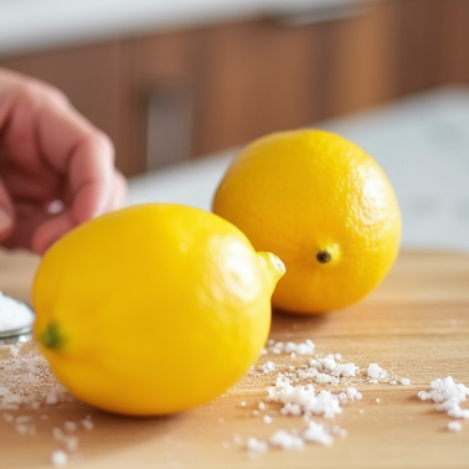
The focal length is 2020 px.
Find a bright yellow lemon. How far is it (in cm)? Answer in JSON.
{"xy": [151, 308], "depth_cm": 73.6}
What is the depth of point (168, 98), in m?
1.723
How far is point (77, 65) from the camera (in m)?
1.640
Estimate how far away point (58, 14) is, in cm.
159.6
